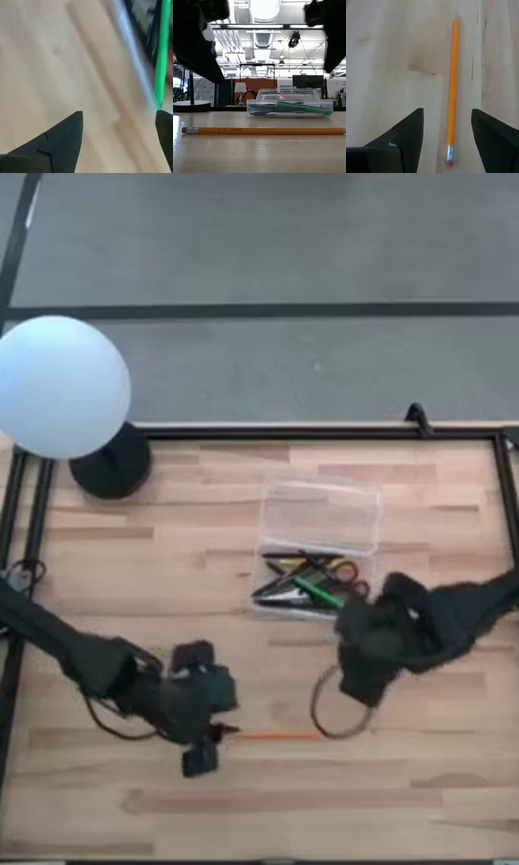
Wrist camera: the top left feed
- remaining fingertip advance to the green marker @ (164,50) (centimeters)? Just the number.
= 10.2
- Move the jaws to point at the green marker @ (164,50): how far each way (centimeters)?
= right: 5.4 / up: 3.2
